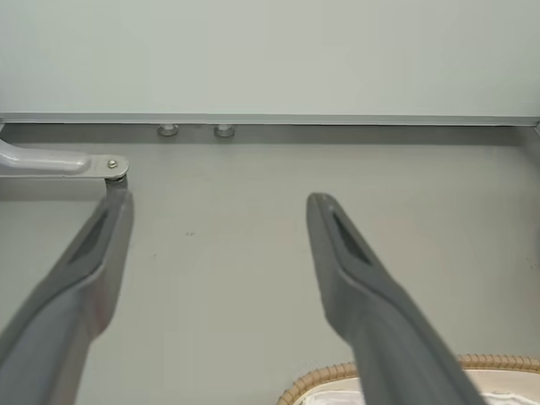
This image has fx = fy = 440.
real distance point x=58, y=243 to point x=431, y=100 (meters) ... 0.635
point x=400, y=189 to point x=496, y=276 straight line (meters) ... 0.182
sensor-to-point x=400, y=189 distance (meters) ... 0.734
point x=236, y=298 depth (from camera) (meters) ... 0.552
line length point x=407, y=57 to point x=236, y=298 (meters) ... 0.456
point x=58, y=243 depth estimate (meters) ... 0.564
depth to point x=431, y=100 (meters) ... 0.771
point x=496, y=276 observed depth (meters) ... 0.646
